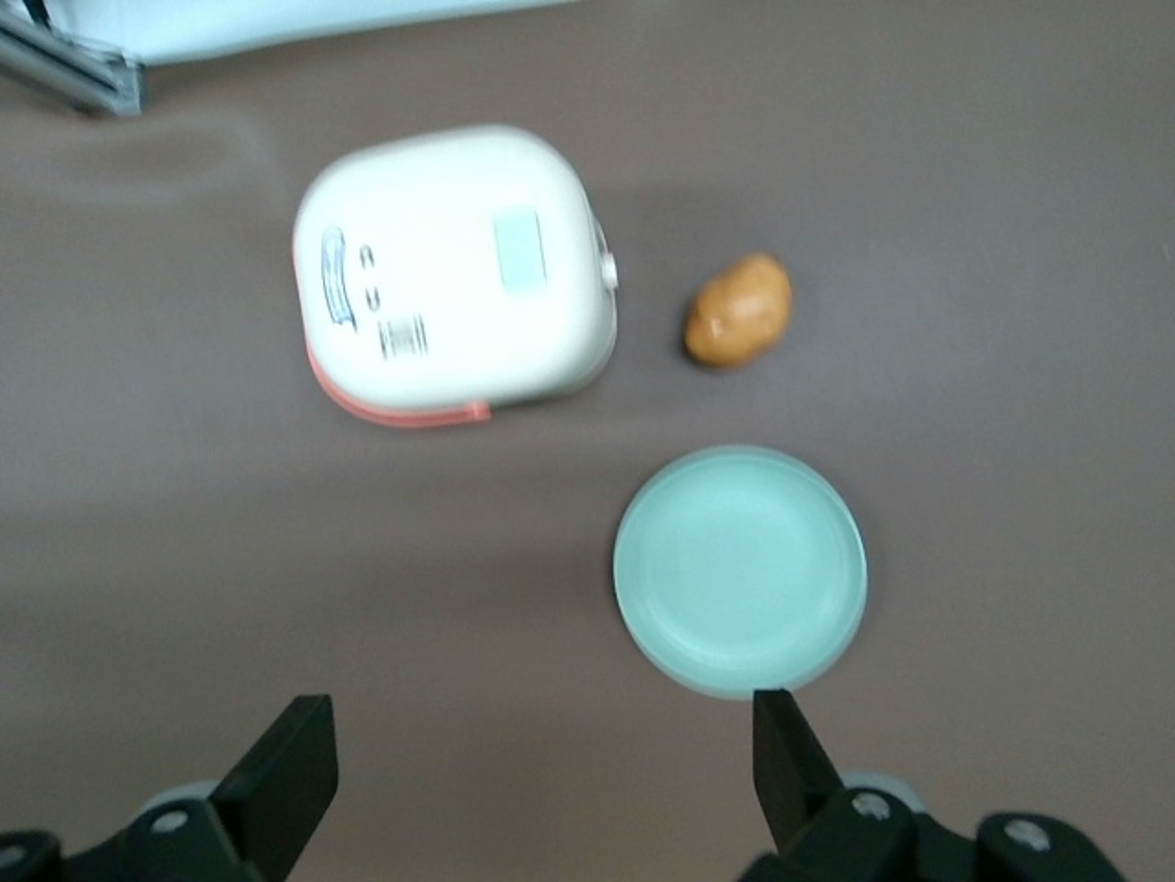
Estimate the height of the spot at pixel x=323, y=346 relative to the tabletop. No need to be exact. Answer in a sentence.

Its height is 18 centimeters.

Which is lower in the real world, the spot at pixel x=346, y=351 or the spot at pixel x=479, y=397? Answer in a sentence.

The spot at pixel x=479, y=397 is lower.

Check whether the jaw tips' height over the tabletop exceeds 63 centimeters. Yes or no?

no

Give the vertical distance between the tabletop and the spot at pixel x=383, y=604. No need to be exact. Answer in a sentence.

It's 0 centimeters up.

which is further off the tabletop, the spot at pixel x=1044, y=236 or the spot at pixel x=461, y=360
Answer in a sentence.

It's the spot at pixel x=461, y=360.

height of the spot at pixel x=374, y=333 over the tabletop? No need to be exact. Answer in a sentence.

It's 18 centimeters up.

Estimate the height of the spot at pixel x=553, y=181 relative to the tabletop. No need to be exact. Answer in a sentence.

Its height is 18 centimeters.

